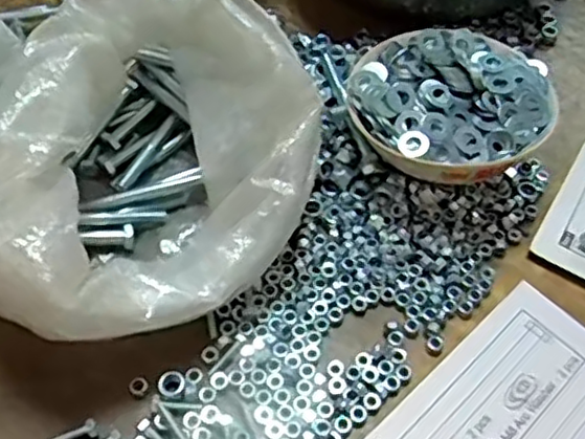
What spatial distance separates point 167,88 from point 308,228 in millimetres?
154

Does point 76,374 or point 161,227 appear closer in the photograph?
point 76,374

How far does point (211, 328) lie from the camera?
437 mm

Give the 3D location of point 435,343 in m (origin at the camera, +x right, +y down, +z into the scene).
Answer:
(0.088, 0.075, 0.433)

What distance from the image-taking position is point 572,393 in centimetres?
41.2

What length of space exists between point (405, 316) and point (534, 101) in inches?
6.68

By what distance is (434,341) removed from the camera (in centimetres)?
43.4

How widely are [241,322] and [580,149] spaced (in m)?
0.31

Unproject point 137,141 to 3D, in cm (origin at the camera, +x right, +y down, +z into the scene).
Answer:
(-11.0, -5.6, 51.0)

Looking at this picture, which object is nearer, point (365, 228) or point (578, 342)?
point (578, 342)

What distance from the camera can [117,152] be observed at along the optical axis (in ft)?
1.67

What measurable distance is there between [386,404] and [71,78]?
10.32 inches

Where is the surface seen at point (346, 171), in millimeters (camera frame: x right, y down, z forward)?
(38, -34, 489)

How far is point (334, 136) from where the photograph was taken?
51.2 cm

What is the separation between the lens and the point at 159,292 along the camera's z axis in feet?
1.28

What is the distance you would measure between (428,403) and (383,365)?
34mm

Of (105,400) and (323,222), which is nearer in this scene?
(105,400)

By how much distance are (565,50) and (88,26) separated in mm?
411

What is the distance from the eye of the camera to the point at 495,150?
0.45 m

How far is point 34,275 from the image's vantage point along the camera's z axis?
35.1 cm

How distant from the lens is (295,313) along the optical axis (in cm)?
44.3
